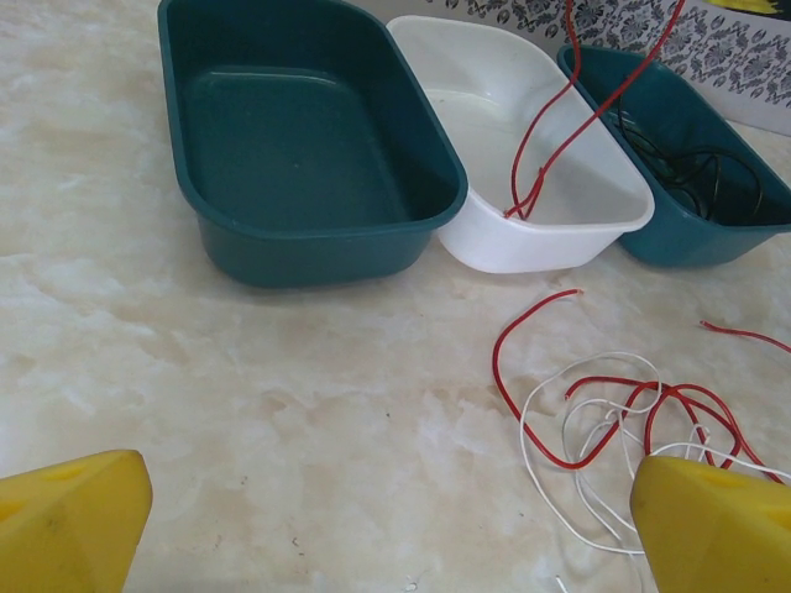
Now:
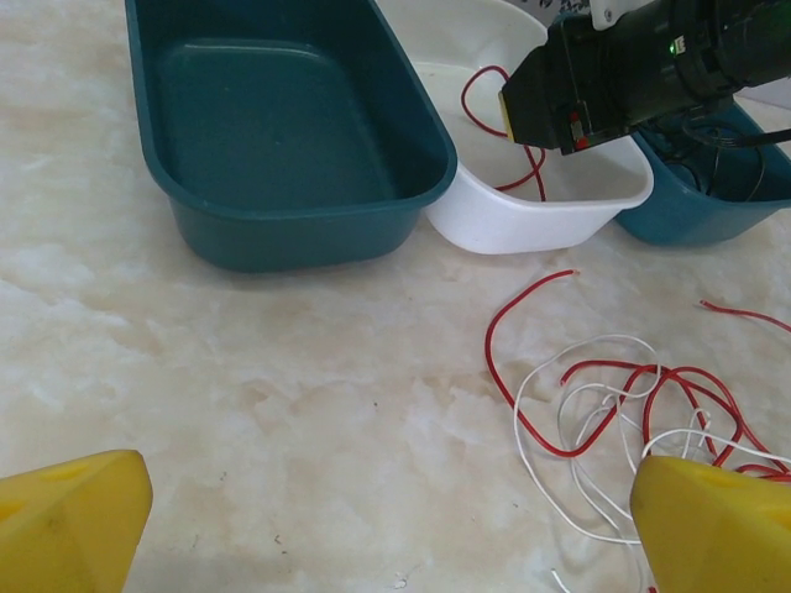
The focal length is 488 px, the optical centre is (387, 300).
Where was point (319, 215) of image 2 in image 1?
[339, 235]
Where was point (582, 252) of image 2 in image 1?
[586, 272]
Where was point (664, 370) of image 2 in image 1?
[665, 387]
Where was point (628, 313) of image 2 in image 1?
[630, 331]
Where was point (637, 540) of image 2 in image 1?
[639, 550]
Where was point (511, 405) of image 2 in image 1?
[517, 418]
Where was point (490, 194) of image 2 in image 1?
[497, 216]
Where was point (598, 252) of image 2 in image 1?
[601, 273]
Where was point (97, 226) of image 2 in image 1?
[126, 242]
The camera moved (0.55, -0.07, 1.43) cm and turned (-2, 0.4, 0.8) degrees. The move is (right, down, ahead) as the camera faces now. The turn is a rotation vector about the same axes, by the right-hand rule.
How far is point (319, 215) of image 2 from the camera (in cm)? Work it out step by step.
Match in image 1: (339, 235)
Lens distortion: small
Without the rotation = (339, 235) rotated by (2, -0.4, -0.8) degrees = (334, 218)
Parallax in x = 334 - 319 = 15 px
Pixels from centre = 334 - 387 = -53 px
Depth = (focal length · move right - pixels from centre · move ahead) / parallax = (488 · 0.55 - (-53) · 1.43) / 15 = (268.4 - (-75.79)) / 15 = 344.19 / 15 = 22.9 cm
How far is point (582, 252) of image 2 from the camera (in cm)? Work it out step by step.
Match in image 1: (586, 272)
Lens distortion: small
Without the rotation = (586, 272) rotated by (2, -0.4, -0.8) degrees = (582, 252)
Parallax in x = 582 - 582 = 0 px, too small to triangulate
Estimated depth ≈ 37.1 cm
